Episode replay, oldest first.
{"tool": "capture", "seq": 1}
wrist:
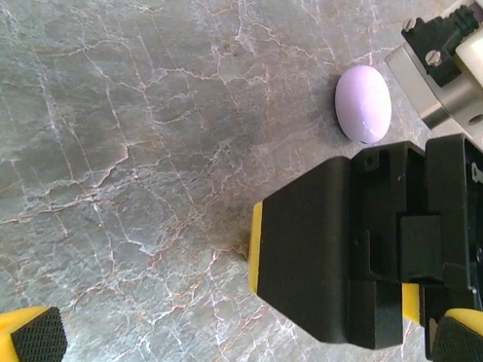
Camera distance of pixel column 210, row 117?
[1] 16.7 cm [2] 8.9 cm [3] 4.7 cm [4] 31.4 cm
1
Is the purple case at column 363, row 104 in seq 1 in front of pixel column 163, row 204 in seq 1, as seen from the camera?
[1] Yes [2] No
2
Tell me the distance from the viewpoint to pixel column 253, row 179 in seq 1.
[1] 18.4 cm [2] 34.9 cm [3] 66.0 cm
1
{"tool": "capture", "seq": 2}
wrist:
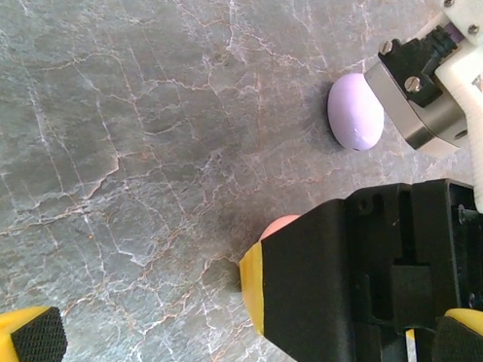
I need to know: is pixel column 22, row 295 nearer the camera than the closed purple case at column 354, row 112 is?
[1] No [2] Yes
2
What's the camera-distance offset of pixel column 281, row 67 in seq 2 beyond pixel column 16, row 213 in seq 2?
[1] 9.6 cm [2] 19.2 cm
1
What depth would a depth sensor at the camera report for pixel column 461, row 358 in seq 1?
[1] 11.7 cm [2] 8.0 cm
2
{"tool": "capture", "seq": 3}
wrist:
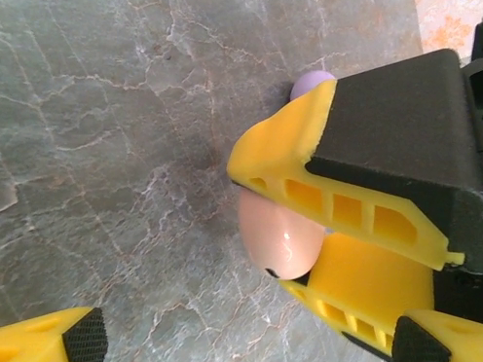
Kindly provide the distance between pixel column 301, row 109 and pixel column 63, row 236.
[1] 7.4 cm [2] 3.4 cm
1
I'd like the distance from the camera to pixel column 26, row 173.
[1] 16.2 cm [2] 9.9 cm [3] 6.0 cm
2
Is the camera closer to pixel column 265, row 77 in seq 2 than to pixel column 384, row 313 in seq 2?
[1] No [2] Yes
1
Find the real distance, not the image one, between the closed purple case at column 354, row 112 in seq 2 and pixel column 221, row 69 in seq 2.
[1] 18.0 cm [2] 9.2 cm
2
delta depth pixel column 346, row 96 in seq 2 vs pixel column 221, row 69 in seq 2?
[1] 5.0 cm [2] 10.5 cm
1
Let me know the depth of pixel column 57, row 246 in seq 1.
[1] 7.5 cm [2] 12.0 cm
2
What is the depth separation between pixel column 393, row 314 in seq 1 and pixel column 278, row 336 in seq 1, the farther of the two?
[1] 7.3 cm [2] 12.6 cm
1
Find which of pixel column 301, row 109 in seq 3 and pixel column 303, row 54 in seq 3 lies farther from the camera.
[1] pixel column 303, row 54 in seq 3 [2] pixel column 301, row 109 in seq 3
1
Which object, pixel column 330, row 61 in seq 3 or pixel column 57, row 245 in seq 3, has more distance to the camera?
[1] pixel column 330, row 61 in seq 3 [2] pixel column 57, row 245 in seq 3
1
